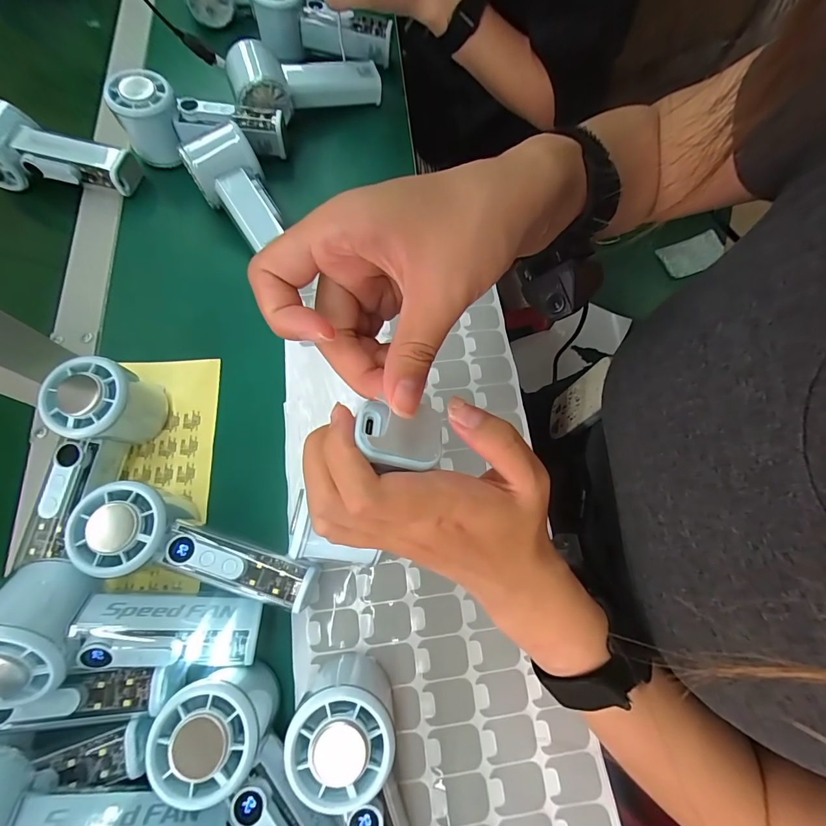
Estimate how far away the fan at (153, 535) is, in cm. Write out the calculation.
Endpoints: (64, 528), (315, 572)
True span: about 17.3 cm
Span in the image = sqrt((315 - 64)^2 + (572 - 528)^2) = 255 px
Focal length: about 400 px
Distance from the camera = focal length * true span / span in the image = 400 * 17.3 / 255 = 27.1 cm
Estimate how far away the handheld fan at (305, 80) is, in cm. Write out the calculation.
Endpoints: (224, 69), (381, 99)
True span: about 16.9 cm
Span in the image = sqrt((381 - 224)^2 + (99 - 69)^2) = 160 px
Distance from the camera = focal length * true span / span in the image = 400 * 16.9 / 160 = 42.2 cm
